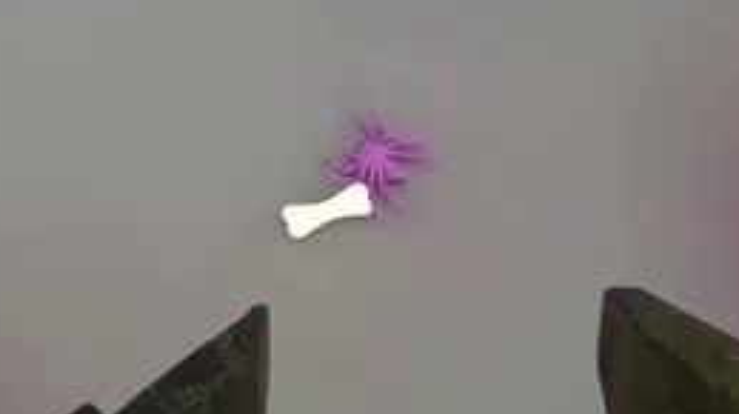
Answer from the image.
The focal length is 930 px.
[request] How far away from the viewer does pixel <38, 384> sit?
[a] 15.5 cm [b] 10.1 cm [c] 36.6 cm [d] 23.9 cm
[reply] [d] 23.9 cm
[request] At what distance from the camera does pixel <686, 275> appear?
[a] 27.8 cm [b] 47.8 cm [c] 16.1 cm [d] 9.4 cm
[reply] [a] 27.8 cm
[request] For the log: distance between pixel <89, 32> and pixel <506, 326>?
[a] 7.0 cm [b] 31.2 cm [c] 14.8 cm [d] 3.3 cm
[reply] [c] 14.8 cm
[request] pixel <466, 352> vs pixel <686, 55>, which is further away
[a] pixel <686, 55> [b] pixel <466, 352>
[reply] [a] pixel <686, 55>
